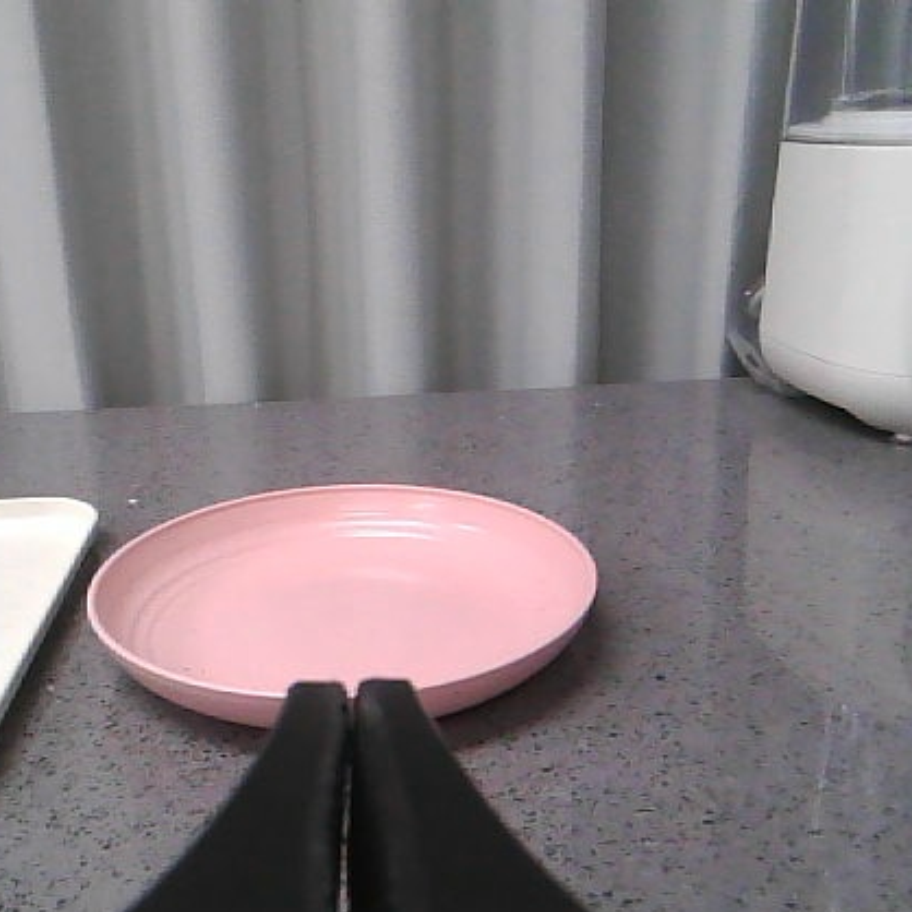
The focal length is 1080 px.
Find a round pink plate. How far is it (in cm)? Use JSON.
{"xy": [444, 590], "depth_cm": 44.9}
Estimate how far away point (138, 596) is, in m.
0.44
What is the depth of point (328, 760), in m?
0.10
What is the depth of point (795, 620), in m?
0.43
